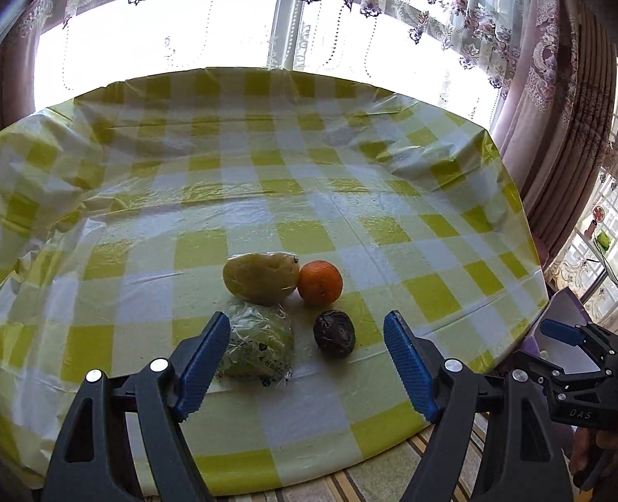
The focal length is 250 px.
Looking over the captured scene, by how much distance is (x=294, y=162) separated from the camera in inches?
16.91

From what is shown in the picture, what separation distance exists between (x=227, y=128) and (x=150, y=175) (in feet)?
0.62

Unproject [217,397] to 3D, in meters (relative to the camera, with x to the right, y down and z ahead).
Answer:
(-0.064, 0.102, 0.142)

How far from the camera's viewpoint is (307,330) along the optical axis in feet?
0.64

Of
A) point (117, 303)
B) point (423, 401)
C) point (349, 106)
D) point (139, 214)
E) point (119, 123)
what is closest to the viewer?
point (423, 401)

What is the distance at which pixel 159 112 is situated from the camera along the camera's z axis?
0.39m

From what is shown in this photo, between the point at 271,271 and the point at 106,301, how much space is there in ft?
0.55

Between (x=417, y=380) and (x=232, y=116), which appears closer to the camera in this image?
(x=417, y=380)

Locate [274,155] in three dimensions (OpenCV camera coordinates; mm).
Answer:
(-65, -180, 438)

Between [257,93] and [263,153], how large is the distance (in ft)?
0.59

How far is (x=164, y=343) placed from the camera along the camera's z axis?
0.16 metres

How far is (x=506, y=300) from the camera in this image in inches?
9.96

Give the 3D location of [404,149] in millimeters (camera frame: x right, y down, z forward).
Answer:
(203, -214, 468)

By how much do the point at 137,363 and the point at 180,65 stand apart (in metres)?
0.58

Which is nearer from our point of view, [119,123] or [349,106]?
[119,123]

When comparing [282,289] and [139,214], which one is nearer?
[282,289]

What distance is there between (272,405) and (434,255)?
26.0 cm

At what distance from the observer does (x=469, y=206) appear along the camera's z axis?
0.40 m

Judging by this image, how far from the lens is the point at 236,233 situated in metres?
0.27

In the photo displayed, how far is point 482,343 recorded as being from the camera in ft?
0.66

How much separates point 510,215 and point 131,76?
0.84 metres

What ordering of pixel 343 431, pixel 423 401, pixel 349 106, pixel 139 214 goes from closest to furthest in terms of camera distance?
pixel 423 401, pixel 343 431, pixel 139 214, pixel 349 106

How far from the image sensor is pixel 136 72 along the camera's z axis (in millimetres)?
345
